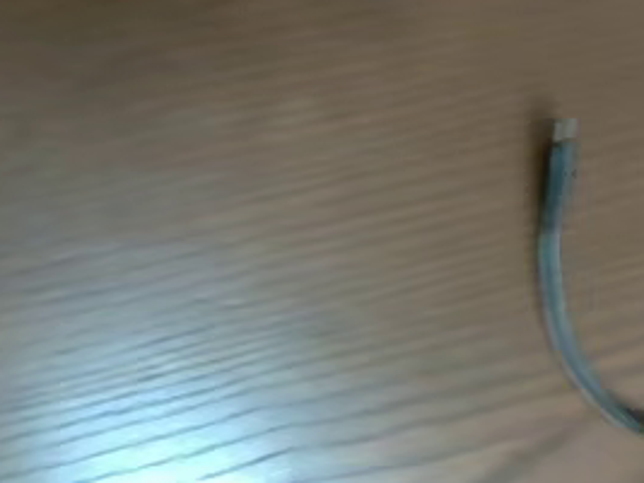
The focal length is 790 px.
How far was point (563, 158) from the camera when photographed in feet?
0.828

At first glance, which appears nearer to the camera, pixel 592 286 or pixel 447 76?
pixel 447 76

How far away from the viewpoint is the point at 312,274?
0.237 m

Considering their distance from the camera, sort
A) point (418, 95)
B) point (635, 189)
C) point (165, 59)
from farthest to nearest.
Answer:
point (635, 189)
point (418, 95)
point (165, 59)

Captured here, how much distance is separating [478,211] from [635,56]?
0.075 meters

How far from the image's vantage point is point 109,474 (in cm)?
22.9

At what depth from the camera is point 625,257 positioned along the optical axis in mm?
265

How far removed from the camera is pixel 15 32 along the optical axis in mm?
208

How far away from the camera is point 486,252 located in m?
0.251

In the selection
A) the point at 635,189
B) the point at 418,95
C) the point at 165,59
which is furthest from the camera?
the point at 635,189

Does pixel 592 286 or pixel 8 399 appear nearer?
pixel 8 399

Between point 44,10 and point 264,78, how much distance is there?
5.9 centimetres

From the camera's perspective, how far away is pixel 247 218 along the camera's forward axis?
0.754 feet

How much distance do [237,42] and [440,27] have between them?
6.1cm

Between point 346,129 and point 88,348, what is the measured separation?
9.7 cm

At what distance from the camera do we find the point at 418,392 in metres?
0.251

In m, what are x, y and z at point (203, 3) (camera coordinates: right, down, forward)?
(-0.032, -0.064, 0.219)

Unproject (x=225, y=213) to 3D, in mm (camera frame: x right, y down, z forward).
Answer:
(-27, -8, 228)

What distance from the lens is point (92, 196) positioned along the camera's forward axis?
0.218 m

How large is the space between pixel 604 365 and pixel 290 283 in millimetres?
118

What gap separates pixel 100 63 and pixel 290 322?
0.293 ft

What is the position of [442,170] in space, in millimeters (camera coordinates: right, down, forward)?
(38, -22, 244)

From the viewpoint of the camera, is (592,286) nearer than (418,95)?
No
